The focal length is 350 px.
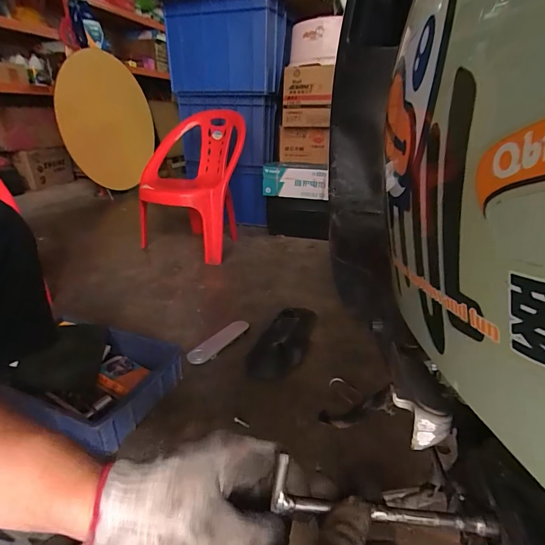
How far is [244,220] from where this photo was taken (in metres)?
1.94

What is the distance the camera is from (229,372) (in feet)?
2.69

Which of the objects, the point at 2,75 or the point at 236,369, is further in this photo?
the point at 2,75

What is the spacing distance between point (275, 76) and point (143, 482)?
1715 mm

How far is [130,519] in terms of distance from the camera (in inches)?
8.37

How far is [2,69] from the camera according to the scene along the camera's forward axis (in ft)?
7.09

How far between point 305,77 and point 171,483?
1.61 metres

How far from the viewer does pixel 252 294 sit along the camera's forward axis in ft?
3.92

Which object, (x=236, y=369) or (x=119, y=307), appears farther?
(x=119, y=307)

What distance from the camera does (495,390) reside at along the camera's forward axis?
0.13 meters

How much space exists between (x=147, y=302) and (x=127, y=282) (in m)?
0.19

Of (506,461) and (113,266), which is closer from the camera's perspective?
(506,461)

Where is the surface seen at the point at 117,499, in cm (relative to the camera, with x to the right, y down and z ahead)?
(-9.6, 14.1, 21.8)

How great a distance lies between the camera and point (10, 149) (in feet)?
7.34

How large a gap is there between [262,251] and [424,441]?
4.583 feet

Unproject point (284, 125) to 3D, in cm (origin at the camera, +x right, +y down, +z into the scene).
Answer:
(5.6, -68.4, 162.9)

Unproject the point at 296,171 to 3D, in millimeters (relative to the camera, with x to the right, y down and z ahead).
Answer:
(105, -448, 1563)

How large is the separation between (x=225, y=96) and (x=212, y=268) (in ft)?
2.80

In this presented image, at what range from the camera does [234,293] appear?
47.46 inches

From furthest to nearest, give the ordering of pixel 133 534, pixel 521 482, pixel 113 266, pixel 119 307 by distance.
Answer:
pixel 113 266, pixel 119 307, pixel 521 482, pixel 133 534

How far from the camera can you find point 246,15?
4.575ft

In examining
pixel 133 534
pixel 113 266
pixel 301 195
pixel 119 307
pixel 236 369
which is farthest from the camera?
pixel 301 195

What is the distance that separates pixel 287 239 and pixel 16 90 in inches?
74.72
